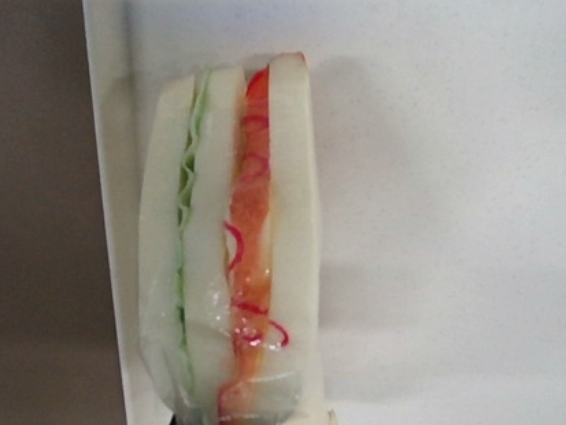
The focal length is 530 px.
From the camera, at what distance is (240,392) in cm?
11.6

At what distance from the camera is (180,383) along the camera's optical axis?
0.388 ft

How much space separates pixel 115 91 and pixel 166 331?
0.11m

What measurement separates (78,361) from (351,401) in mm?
132

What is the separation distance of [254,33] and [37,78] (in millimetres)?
82

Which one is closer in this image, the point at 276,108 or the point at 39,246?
the point at 276,108

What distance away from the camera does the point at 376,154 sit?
7.82 inches

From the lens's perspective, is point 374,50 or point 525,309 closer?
point 374,50

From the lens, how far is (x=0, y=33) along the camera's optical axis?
19.4 centimetres

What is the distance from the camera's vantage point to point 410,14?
17.9 cm

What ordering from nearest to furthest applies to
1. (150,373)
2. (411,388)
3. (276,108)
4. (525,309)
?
1. (150,373)
2. (276,108)
3. (525,309)
4. (411,388)

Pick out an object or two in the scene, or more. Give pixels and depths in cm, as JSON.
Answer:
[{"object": "cream tray", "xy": [510, 181], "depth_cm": 19.9}, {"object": "sandwich", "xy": [230, 263], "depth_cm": 12.5}]

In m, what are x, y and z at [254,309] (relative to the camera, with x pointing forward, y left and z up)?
(0.121, 0.007, -0.022)

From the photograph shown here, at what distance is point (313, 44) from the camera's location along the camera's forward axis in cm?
18.5

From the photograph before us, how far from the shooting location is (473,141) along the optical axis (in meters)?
0.19

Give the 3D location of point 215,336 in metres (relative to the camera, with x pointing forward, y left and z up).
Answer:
(0.119, 0.015, -0.028)

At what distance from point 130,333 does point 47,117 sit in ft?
0.32

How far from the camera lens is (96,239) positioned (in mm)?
225
